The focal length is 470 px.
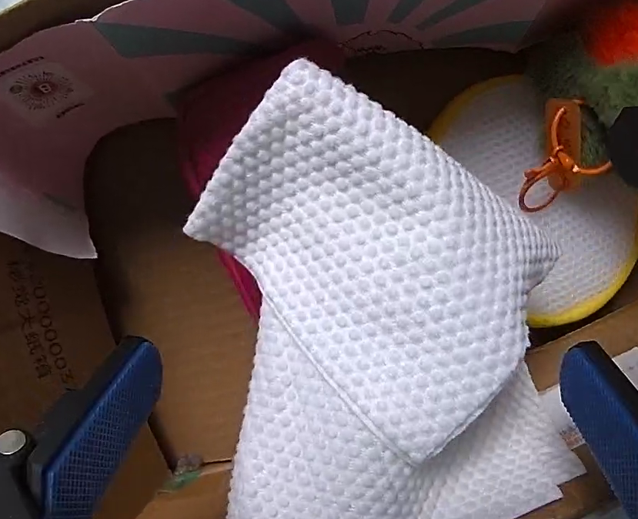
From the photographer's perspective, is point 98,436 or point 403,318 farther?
point 403,318

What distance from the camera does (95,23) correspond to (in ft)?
0.358

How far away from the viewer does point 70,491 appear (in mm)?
74

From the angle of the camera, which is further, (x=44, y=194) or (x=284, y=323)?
(x=44, y=194)

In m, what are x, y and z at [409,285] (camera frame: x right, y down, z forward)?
(0.023, 0.007, 0.118)

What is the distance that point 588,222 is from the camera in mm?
176

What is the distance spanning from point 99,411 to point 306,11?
130 millimetres

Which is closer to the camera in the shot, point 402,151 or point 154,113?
point 402,151

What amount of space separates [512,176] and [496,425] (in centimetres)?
9.8

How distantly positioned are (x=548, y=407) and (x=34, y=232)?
0.185 metres

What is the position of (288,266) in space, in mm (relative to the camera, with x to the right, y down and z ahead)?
(-8, 2, 130)

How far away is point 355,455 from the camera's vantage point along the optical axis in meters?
0.113

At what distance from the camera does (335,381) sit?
0.390ft

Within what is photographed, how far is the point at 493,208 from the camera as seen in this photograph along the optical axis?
4.95 inches

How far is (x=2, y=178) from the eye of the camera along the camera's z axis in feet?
0.440

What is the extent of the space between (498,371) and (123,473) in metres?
0.140

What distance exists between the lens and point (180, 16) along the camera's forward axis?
122mm
